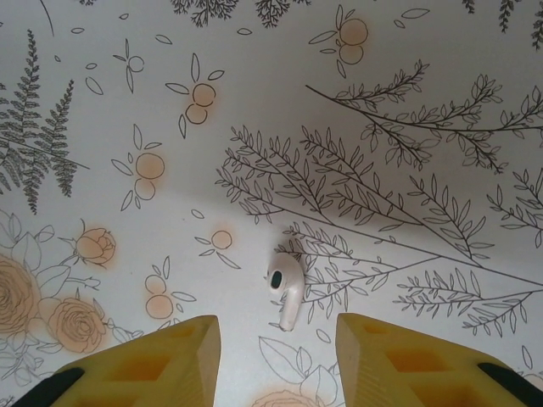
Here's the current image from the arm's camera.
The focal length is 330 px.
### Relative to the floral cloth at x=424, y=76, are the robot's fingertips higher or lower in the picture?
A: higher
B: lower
B

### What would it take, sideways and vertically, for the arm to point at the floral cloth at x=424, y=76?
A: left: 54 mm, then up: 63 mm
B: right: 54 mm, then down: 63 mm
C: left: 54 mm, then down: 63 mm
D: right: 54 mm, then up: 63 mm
D

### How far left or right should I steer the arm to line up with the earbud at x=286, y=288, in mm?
Right: 4 mm

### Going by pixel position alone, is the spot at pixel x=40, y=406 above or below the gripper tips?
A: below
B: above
A

